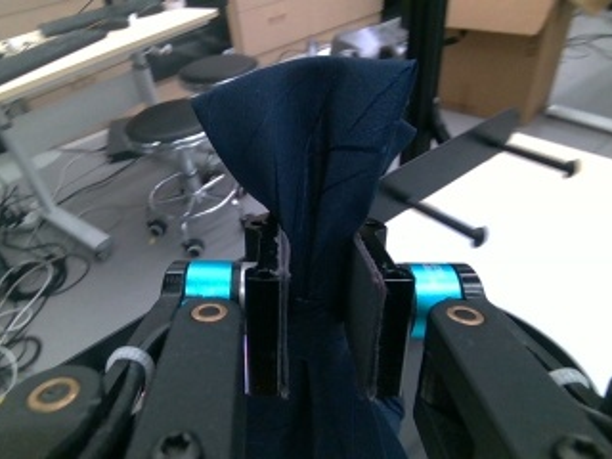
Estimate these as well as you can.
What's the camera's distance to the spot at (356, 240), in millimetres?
91mm.
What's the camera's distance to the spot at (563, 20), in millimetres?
1737mm.
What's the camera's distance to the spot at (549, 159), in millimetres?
191mm.
